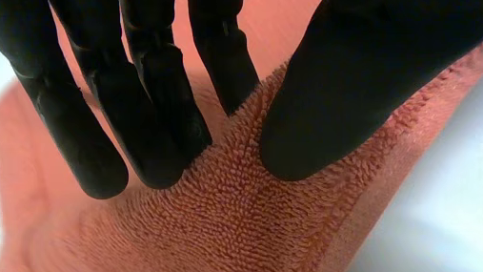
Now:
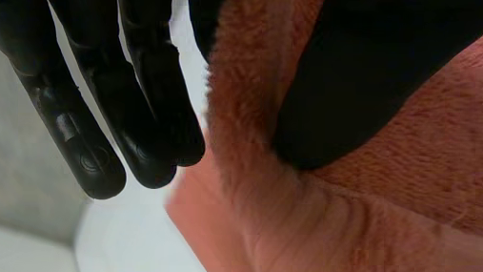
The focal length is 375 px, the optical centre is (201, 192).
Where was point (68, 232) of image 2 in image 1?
out of view
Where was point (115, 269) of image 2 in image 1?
out of view
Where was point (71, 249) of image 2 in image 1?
out of view
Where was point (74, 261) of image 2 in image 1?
out of view
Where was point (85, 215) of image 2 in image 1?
out of view
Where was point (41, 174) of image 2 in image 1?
out of view
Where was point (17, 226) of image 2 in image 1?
out of view
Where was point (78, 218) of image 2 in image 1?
out of view
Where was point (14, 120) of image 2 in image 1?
out of view
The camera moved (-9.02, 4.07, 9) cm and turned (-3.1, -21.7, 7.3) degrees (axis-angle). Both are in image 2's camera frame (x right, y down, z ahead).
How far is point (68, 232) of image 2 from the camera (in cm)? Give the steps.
In image 1: out of view, so can't triangulate
Depth by eye ≈ 64.9 cm
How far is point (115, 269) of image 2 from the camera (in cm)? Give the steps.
In image 1: out of view, so can't triangulate
Depth by eye ≈ 43.7 cm
